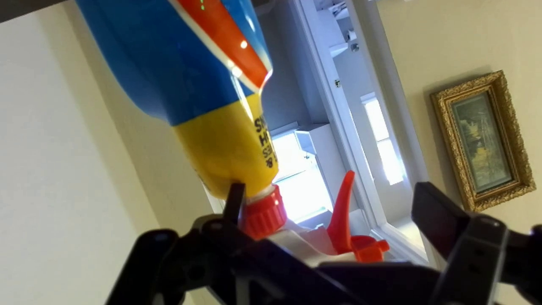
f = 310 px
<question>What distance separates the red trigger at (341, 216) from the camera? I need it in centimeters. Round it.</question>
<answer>18 cm.</answer>
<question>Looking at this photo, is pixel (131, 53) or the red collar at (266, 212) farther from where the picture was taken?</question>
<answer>The red collar at (266, 212).</answer>
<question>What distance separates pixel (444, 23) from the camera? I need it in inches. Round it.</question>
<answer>45 in.</answer>
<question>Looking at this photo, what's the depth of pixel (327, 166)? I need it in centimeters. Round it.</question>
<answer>232 cm.</answer>
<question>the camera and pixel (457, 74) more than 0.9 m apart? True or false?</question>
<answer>True.</answer>
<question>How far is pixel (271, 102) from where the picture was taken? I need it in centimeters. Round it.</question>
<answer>289 cm.</answer>
